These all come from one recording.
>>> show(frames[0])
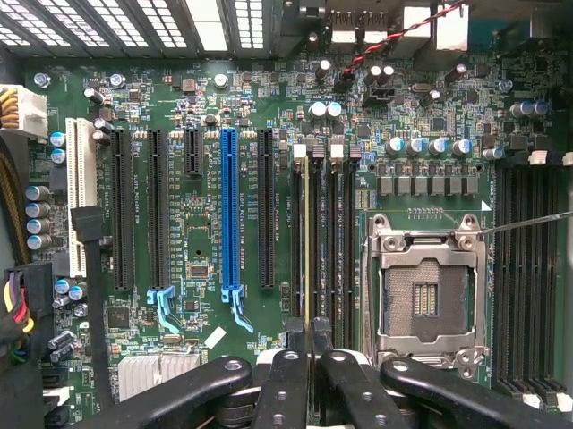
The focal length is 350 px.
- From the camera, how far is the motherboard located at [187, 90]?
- approx. 205 millimeters
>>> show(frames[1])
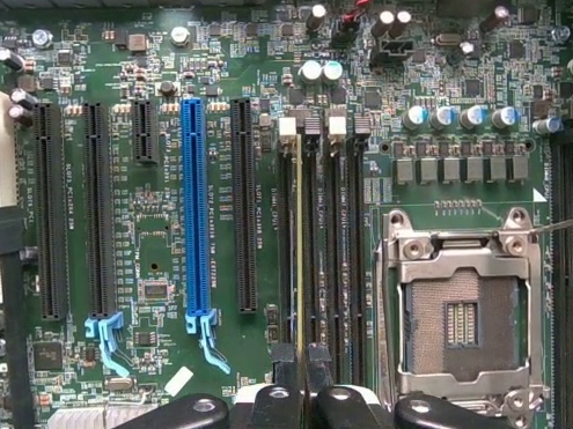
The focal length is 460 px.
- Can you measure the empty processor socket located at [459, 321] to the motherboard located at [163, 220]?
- approx. 140 millimeters
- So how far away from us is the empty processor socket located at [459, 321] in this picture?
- approx. 208 millimeters
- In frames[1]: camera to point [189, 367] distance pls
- approx. 202 millimeters
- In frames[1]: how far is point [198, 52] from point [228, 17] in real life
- approx. 21 millimeters
